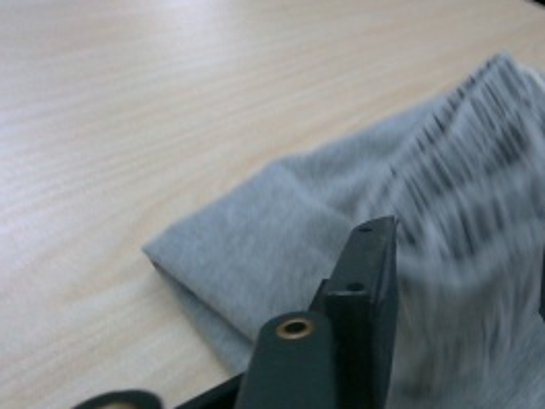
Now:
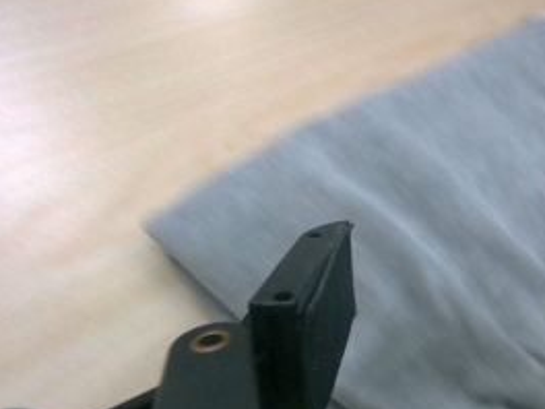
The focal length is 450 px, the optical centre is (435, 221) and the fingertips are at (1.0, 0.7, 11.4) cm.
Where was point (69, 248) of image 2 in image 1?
[75, 284]
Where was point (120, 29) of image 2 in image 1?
[117, 83]
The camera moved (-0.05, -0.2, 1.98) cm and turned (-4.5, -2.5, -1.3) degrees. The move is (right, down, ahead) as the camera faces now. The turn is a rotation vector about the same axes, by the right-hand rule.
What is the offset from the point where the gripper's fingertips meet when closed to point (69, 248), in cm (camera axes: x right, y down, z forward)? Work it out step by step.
In image 1: (75, 284)
Lens distortion: small
Without the rotation = (75, 284) rotated by (4.5, 2.5, 1.3) degrees = (108, 239)
Parallax in x = 108 − 69 = 39 px
Pixels from centre = 108 − 435 = -327 px
Depth = (focal length × move right − pixels from centre × move ahead) ÷ parallax = (450 × (-0.05) − (-327) × 1.98) ÷ 39 = (-22.5 − (-647.46)) ÷ 39 = 624.96 ÷ 39 = 16.0 cm
Right of the camera ≈ -13.2 cm
Down from the camera ≈ 1.0 cm
Offset = (right, down, depth) − fingertips = (-13.2, 1.0, 16.0) − (1.0, 0.7, 11.4) = (-14.2, 0.3, 4.6) cm
Is that point where the fingertips would close? no
